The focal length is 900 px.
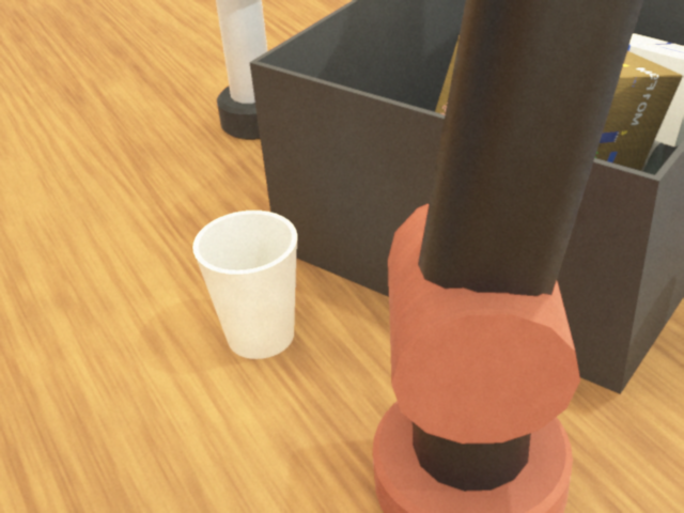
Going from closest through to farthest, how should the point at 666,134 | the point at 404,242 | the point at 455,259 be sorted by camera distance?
the point at 455,259 → the point at 404,242 → the point at 666,134

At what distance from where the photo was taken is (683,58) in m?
0.712

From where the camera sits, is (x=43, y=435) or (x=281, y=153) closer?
(x=43, y=435)

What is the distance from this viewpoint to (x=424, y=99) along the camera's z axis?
861 millimetres

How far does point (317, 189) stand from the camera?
67.2 centimetres

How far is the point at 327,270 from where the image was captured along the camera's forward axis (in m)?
0.719

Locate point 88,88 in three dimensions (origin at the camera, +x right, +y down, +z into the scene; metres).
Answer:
(-0.284, -0.189, 1.004)

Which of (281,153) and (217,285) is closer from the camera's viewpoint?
(217,285)

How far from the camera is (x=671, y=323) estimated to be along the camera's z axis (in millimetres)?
647

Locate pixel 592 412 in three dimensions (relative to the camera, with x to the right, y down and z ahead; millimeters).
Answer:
(164, 102, 586)

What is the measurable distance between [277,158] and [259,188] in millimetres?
143

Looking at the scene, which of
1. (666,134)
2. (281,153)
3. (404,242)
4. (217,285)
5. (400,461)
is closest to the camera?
(404,242)

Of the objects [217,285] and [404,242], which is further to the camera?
[217,285]

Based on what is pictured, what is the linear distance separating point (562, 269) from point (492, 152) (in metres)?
0.219

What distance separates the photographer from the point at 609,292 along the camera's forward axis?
55.5cm

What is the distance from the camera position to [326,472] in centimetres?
56.2

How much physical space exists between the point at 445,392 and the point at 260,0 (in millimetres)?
516

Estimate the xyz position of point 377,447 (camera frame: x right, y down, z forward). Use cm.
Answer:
(2.1, 11.3, 53.1)

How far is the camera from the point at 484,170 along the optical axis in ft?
1.237

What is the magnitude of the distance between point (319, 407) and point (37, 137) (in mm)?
491

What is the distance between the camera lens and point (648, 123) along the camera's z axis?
2.184ft

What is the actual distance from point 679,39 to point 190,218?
49.2 centimetres

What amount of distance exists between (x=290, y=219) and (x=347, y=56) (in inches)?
5.65
